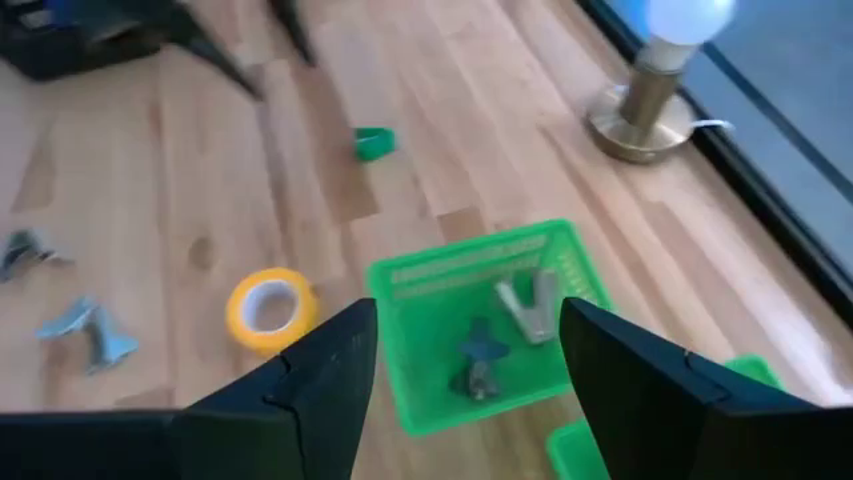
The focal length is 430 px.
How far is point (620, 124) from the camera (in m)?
0.420
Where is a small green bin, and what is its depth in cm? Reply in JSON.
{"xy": [433, 284], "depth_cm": 32.4}
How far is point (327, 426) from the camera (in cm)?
7.0
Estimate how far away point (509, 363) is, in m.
0.321
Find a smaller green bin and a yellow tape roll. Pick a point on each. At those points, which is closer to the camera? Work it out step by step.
Smaller green bin: pixel (564, 439), depth ≈ 25.6 cm
Yellow tape roll: pixel (276, 282), depth ≈ 32.3 cm
Depths: 25.6 < 32.3
Closer to the camera: smaller green bin
